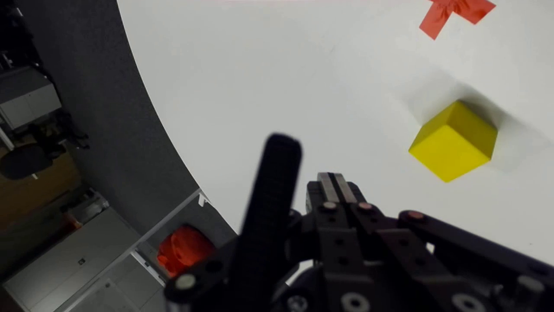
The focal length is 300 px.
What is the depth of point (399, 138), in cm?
35.4
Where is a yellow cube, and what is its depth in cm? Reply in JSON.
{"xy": [452, 143], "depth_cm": 26.7}
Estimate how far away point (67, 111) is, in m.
3.707
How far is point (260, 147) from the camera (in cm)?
52.8
